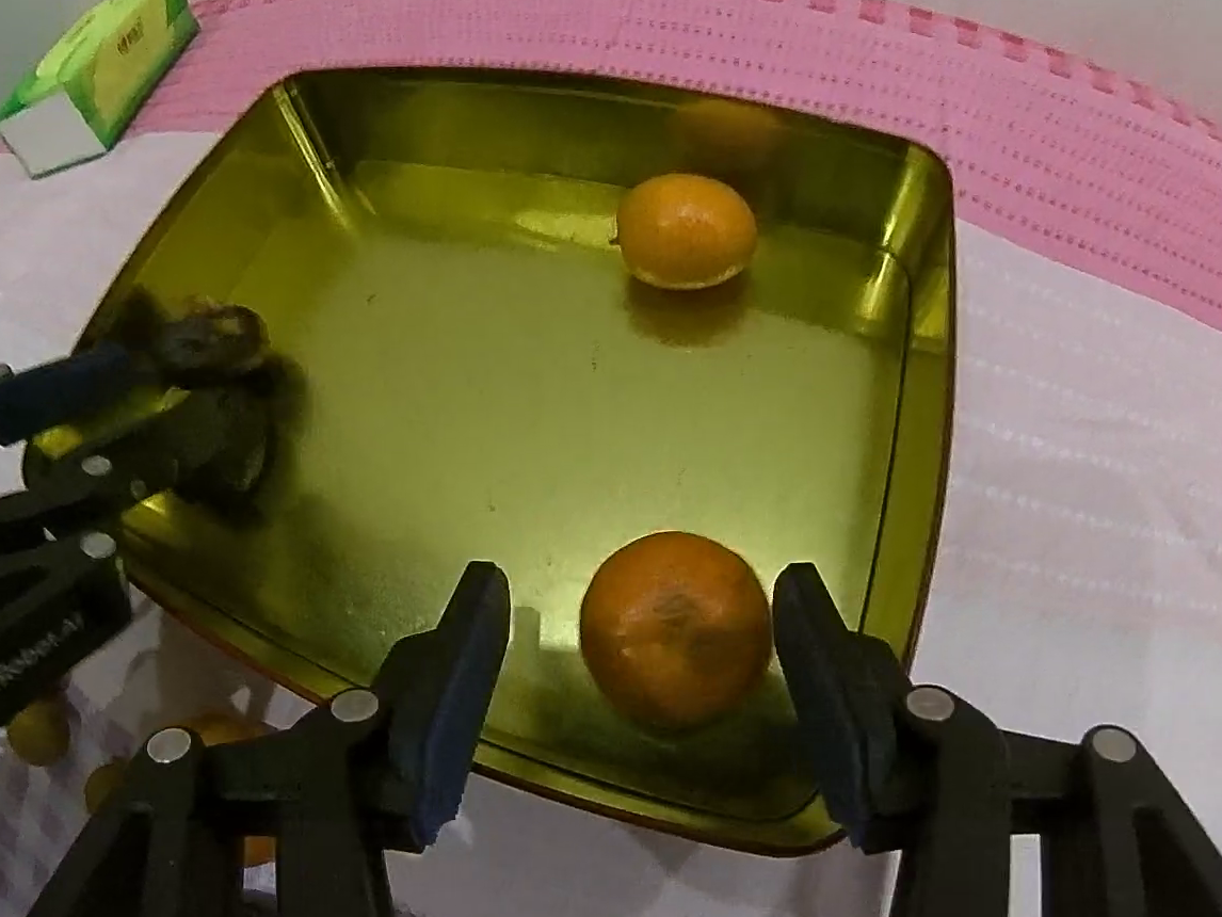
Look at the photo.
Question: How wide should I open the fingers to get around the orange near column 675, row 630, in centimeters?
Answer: 3.9 centimeters

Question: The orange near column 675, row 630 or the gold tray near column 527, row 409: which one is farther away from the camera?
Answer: the gold tray

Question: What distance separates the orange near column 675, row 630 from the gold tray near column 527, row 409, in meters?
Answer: 0.085 meters

